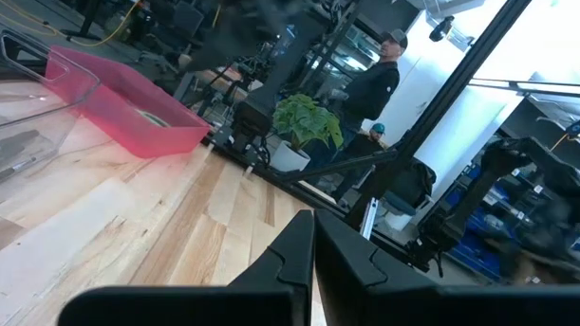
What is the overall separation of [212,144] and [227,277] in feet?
1.388

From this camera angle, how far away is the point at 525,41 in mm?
3200

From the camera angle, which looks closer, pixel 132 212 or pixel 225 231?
pixel 132 212

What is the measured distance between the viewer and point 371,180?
80.6cm

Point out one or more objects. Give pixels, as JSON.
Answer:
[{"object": "person", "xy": [374, 81]}]

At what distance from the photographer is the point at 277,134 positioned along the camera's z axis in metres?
0.822

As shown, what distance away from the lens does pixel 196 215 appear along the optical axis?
0.457m

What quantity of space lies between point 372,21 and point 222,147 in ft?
13.727

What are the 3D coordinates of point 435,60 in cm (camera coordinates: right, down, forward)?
(177.9, -126.1, 377.0)

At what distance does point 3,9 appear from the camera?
3148 millimetres

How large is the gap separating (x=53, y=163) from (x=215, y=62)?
0.781ft

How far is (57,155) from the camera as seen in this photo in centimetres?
39.1

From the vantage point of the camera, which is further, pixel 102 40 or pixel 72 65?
pixel 102 40

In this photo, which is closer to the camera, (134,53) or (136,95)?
(136,95)

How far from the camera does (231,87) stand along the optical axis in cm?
191.9

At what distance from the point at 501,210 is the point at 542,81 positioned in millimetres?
1785

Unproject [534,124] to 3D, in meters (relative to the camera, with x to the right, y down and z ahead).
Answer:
(3.155, -0.495, 3.935)

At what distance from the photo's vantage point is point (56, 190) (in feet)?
1.110
